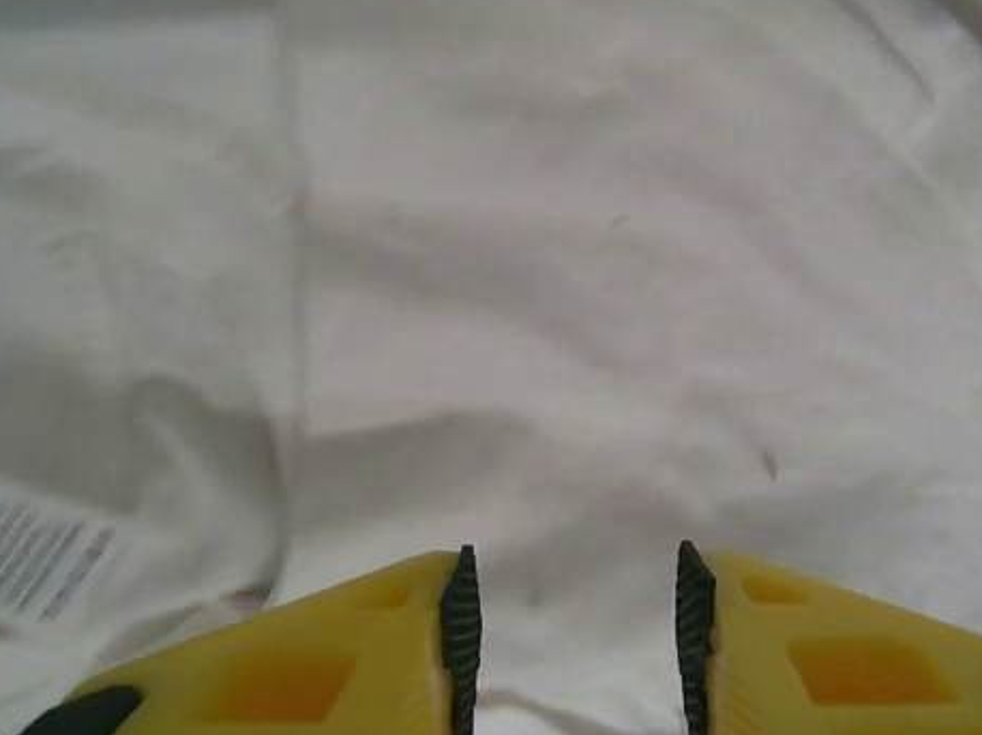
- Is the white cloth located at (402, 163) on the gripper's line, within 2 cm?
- no
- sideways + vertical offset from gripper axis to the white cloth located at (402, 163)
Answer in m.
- It's 0.030 m left and 0.027 m up in the gripper's frame.
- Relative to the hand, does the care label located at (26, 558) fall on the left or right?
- For the care label located at (26, 558), it's left.
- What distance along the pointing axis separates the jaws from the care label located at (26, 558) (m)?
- It's 0.048 m.
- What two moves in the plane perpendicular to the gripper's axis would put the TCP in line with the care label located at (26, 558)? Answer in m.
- To center the care label located at (26, 558) on the tool axis, the gripper moves 0.102 m left and 0.043 m down.
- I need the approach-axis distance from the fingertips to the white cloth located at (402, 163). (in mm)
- 70 mm along the approach axis.
